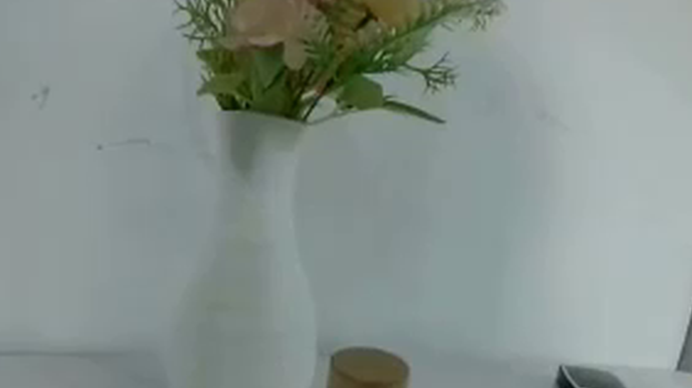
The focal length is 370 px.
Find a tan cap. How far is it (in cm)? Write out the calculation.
Pixel: (369, 379)
Endpoints: (330, 376), (406, 387)
Size in pixels = sqrt((406 - 330)**2 + (387 - 376)**2) = 77 px
Physical size ~ 2.6 cm
Depth = focal length * physical size / size in pixels = 370 * 2.6 / 77 = 12.5 cm
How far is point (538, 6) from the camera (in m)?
0.454
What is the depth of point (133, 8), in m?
0.237
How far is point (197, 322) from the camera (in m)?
0.192
